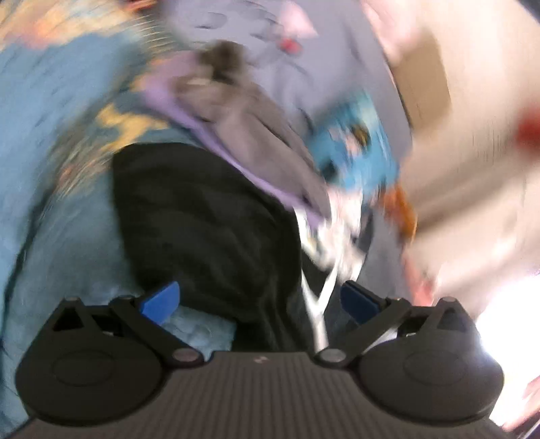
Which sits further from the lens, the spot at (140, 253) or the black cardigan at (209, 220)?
the black cardigan at (209, 220)
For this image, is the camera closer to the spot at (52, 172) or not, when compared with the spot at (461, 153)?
yes
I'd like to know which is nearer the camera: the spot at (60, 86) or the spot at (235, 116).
the spot at (60, 86)
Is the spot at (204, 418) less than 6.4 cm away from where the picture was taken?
yes
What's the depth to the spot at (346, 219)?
59.6 cm
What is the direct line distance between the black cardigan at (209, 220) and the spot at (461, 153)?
148.1 cm
